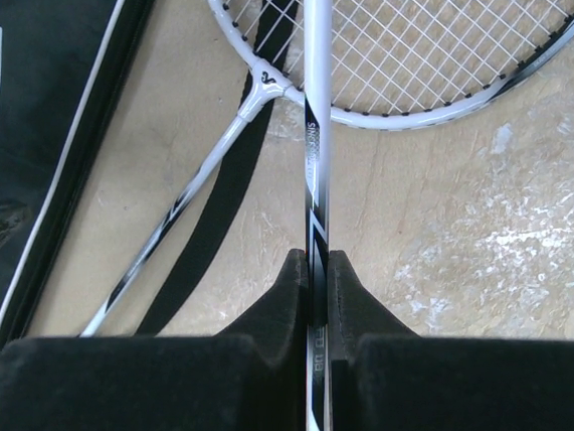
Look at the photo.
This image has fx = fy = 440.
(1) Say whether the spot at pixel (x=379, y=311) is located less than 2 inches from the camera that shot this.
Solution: no
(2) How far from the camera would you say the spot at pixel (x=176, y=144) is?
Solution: 10.3 inches
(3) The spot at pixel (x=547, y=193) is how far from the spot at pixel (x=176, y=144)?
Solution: 8.1 inches
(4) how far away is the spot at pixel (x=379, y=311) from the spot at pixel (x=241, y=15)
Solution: 7.7 inches
